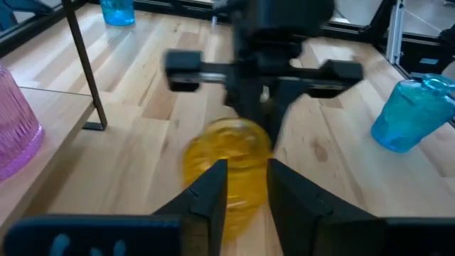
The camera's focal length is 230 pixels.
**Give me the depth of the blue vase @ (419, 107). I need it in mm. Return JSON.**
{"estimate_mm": 268}

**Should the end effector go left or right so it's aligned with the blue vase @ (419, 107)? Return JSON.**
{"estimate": "right"}

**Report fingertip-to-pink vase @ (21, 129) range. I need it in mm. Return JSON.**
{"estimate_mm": 186}

